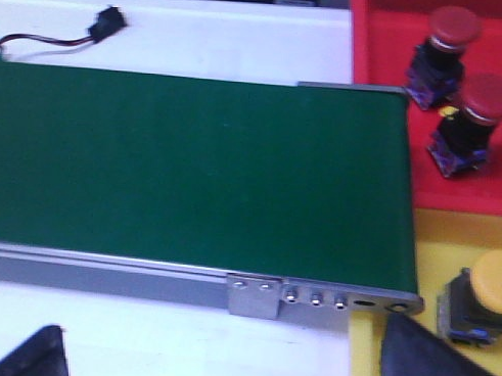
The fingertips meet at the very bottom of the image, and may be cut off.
In the direction the gripper is pointing, how far off is the yellow tray located at (439, 228)? A rough figure will do.
245 mm

Gripper needs to go left or right to reach the yellow tray located at (439, 228)?
right

